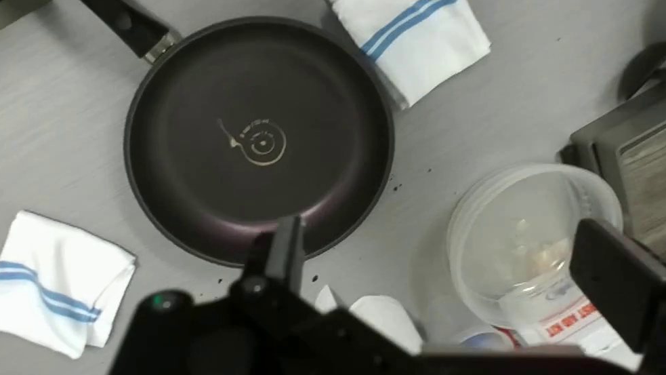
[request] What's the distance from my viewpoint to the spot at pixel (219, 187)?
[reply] About 623 millimeters.
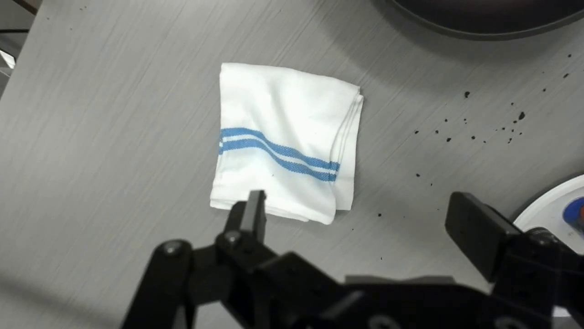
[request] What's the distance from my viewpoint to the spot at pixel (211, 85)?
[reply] About 349 millimeters.
